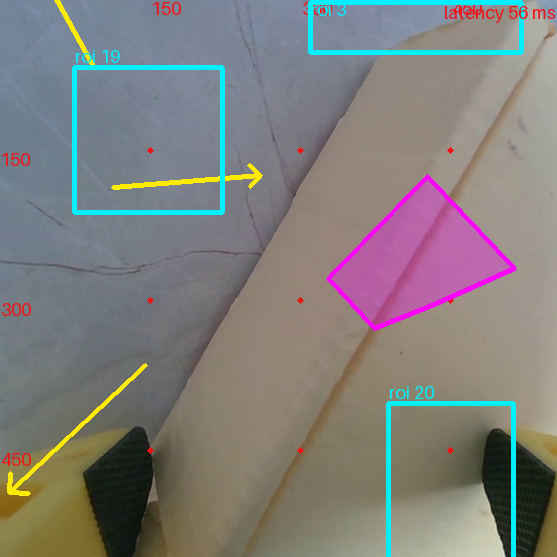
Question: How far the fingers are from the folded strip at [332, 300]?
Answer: 3.8 cm

